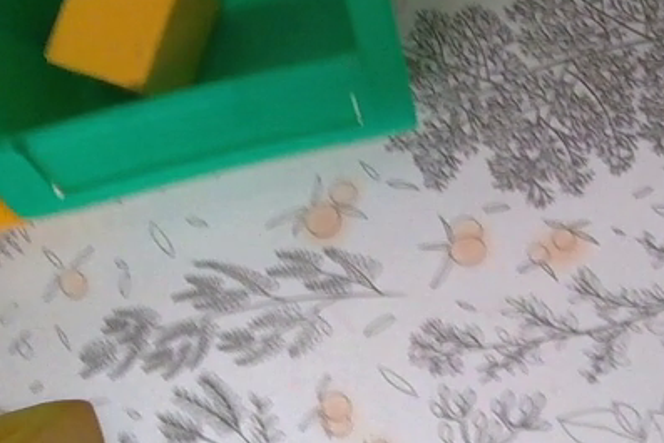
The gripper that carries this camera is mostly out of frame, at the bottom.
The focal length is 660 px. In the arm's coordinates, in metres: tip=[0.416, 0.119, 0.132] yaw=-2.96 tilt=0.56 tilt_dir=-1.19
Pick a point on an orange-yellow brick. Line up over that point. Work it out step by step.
Orange-yellow brick: at (136, 19)
Going straight down, the gripper lands at: (449, 332)
Error right in the picture ≈ -0.086 m
Error up in the picture ≈ 0.093 m
Picture right, in the arm's axes = (cos(yaw), sin(yaw)) = (cos(-2.96), sin(-2.96)) = (-0.984, -0.181)
Picture up, in the arm's axes = (-sin(yaw), cos(yaw)) = (0.181, -0.984)
Move = error right · picture right + error up · picture up = -0.086 · (-0.984, -0.181) + 0.093 · (0.181, -0.984) = (0.101, -0.076) m
Goal = tip + move = (0.416, 0.119) + (0.101, -0.076) = (0.517, 0.043) m
Length of the move = √(0.101² + (-0.076)²) = 0.126 m
Lined up before the move (within 0.02 m)? 0.126 ≥ 0.02, so no
